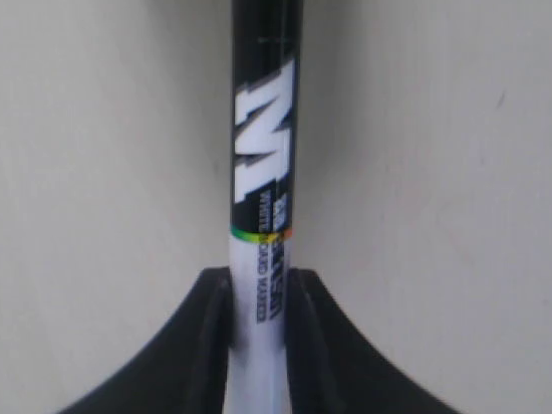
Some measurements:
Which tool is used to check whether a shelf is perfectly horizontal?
A spirit level
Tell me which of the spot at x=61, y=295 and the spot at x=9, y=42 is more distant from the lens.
For the spot at x=61, y=295 versus the spot at x=9, y=42, the deeper object is the spot at x=61, y=295.
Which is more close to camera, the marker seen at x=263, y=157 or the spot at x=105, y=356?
Looking at the marker seen at x=263, y=157 and the spot at x=105, y=356, what sits nearer the lens is the marker seen at x=263, y=157.
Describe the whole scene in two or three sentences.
A whiteboard marker with a black and white barrel stands out against a plain, pale surface. Its label has large white lettering and a thin multicoloured band. Two dark gripper fingers reach in from the bottom of the view, one on either side of the marker.
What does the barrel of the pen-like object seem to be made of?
Smooth plastic
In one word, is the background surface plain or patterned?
Plain
